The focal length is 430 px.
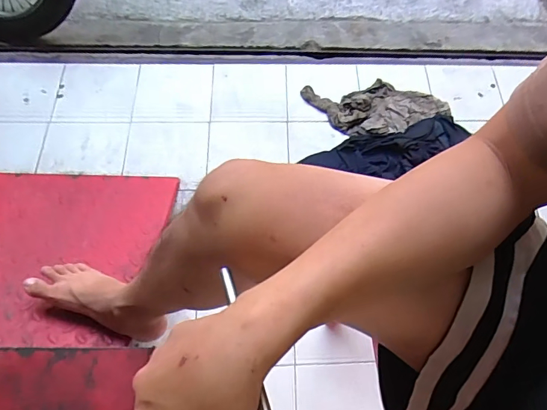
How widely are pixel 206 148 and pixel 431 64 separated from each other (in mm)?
676

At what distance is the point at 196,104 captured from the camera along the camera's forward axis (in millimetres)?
1154

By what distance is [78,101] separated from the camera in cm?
116.8

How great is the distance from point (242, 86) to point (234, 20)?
0.32 metres

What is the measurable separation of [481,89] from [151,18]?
1.02 m

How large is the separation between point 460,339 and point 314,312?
0.18 meters

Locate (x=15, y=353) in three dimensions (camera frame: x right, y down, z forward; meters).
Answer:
(-0.319, 0.185, 0.559)

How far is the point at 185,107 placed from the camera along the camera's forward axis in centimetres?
114.8

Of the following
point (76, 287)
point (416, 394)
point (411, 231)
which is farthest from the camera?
point (76, 287)

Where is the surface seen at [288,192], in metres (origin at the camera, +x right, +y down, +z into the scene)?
(0.012, -0.010, 0.339)

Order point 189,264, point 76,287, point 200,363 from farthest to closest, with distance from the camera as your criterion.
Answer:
point 76,287, point 189,264, point 200,363

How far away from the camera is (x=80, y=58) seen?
48.52 inches

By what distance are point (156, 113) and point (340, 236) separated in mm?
957

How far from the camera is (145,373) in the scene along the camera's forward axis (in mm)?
287

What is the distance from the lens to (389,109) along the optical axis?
1087 millimetres

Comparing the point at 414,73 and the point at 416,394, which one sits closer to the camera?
the point at 416,394

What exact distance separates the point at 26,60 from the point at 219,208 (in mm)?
1160

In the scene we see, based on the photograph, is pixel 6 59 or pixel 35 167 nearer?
pixel 35 167

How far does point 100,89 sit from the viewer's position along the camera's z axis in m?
1.19

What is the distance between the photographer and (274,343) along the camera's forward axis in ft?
0.81

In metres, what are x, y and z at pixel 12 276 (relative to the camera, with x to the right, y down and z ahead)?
(-0.473, 0.131, 0.819)

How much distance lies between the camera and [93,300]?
70.5 cm

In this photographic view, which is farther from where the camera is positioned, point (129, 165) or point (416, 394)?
point (129, 165)
